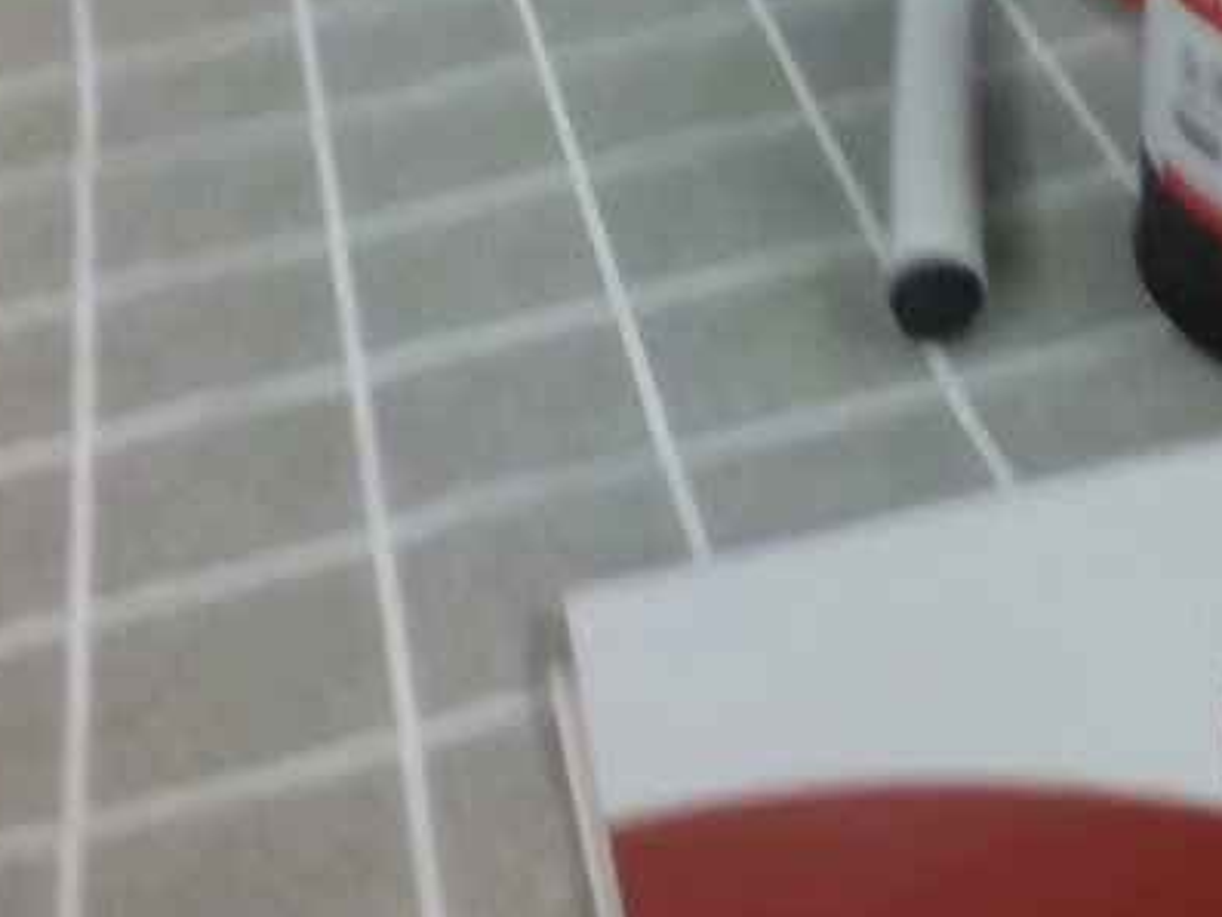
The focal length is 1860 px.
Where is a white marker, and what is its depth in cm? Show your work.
Position in the image: (934, 100)
Edges: (894, 93), (977, 93)
Size in the image = 977 - 894 = 83 px
Physical size: about 1.5 cm
Depth = focal length * physical size / size in the image = 1860 * 1.5 / 83 = 33.6 cm
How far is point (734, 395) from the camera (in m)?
0.314
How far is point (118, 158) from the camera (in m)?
0.387
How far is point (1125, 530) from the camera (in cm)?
27.7
